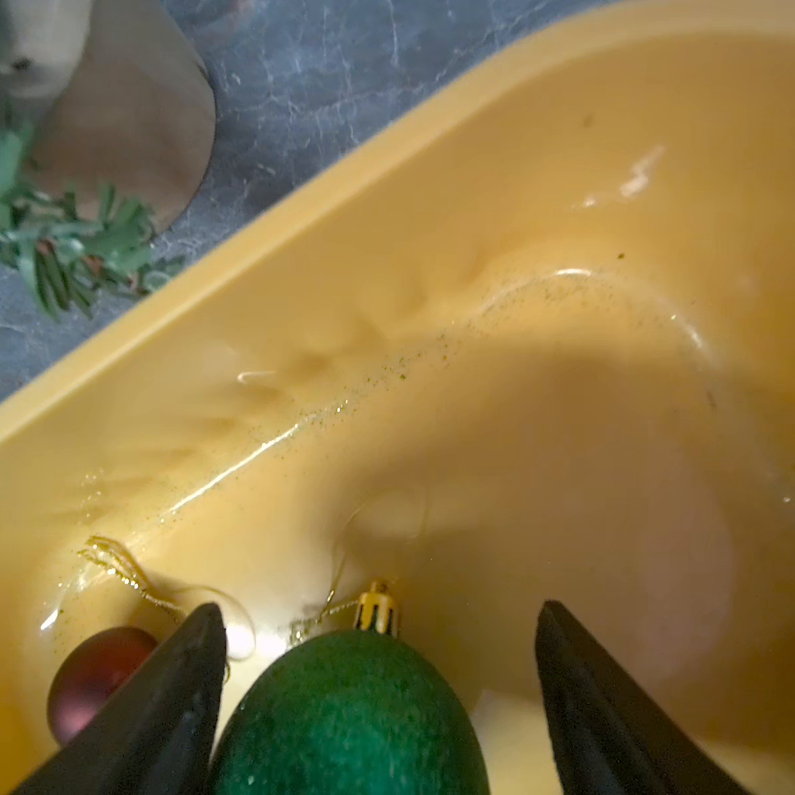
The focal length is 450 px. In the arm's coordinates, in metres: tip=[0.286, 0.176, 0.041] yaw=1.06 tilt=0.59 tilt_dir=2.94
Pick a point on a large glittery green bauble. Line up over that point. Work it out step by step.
Large glittery green bauble: pixel (351, 719)
Where the gripper would land: (387, 640)
Error right in the image ~ 0.000 m
Error up in the image ~ -0.001 m
Image right, in the arm's axes = (cos(yaw), sin(yaw)) = (cos(1.06), sin(1.06)) = (0.489, 0.872)
Image up, in the arm's axes = (-sin(yaw), cos(yaw)) = (-0.872, 0.489)
Move = error right * image right + error up * image up = 0.000 * (0.489, 0.872) + (-0.001) * (-0.872, 0.489) = (0.001, 0.000) m
Target = tip + move = (0.286, 0.176) + (0.001, 0.000) = (0.287, 0.176) m
Length of the move = sqrt(0.001**2 + 0.000**2) = 0.001 m
Already lined up (within 0.02 m)? 0.001 < 0.02, so yes
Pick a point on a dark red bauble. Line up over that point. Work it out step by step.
Dark red bauble: pixel (104, 660)
Where the gripper would land: (387, 640)
Error right in the image ~ -0.078 m
Error up in the image ~ -0.016 m
Image right, in the arm's axes = (cos(yaw), sin(yaw)) = (cos(1.06), sin(1.06)) = (0.489, 0.872)
Image up, in the arm's axes = (-sin(yaw), cos(yaw)) = (-0.872, 0.489)
Move = error right * image right + error up * image up = -0.078 * (0.489, 0.872) + (-0.016) * (-0.872, 0.489) = (-0.024, -0.076) m
Target = tip + move = (0.286, 0.176) + (-0.024, -0.076) = (0.262, 0.100) m
Length of the move = sqrt((-0.024)**2 + (-0.076)**2) = 0.080 m
Already lined up (within 0.02 m)? 0.080 >= 0.02, so no
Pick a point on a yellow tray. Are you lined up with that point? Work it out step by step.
Yellow tray: pixel (616, 352)
Where the gripper would land: (387, 640)
Error right in the image ~ 0.055 m
Error up in the image ~ 0.062 m
Image right, in the arm's axes = (cos(yaw), sin(yaw)) = (cos(1.06), sin(1.06)) = (0.489, 0.872)
Image up, in the arm's axes = (-sin(yaw), cos(yaw)) = (-0.872, 0.489)
Move = error right * image right + error up * image up = 0.055 * (0.489, 0.872) + 0.062 * (-0.872, 0.489) = (-0.027, 0.078) m
Target = tip + move = (0.286, 0.176) + (-0.027, 0.078) = (0.259, 0.254) m
Length of the move = sqrt((-0.027)**2 + 0.078**2) = 0.083 m
Lined up (within 0.02 m)? 0.083 >= 0.02, so no
